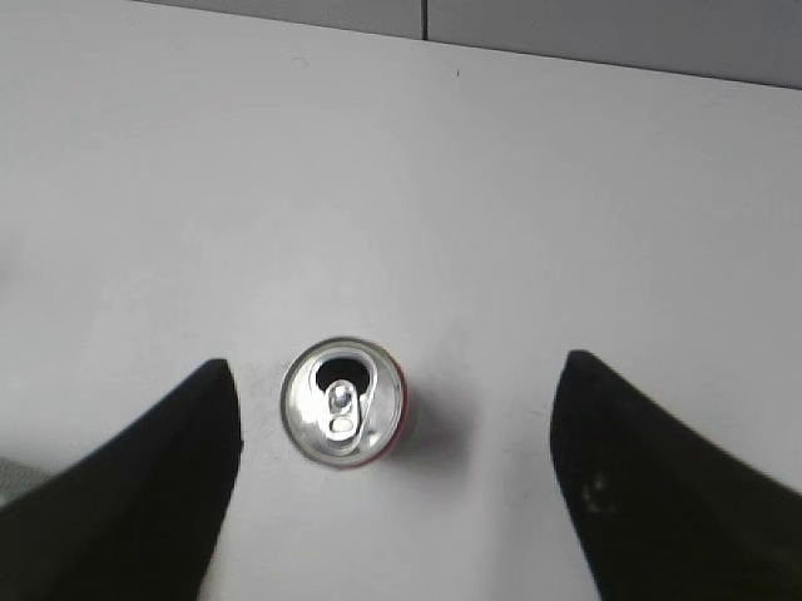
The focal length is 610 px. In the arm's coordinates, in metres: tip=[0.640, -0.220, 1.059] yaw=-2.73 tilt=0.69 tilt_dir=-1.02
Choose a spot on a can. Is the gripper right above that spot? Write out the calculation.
Can: pixel (343, 391)
Going straight down, the gripper lands at: (440, 426)
Offset right in the image: about -0.036 m
Offset up in the image: about 0.013 m
Image right, in the arm's axes = (cos(yaw), sin(yaw)) = (cos(-2.73), sin(-2.73)) = (-0.916, -0.400)
Image up, in the arm's axes = (-sin(yaw), cos(yaw)) = (0.400, -0.916)
Move = offset right * image right + offset up * image up = -0.036 * (-0.916, -0.400) + 0.013 * (0.400, -0.916) = (0.038, 0.002) m
Target = tip + move = (0.640, -0.220) + (0.038, 0.002) = (0.678, -0.218) m
Distance to move = sqrt(0.038^2 + 0.002^2) = 0.038 m
Lined up (within 0.02 m)? 0.038 >= 0.02, so no
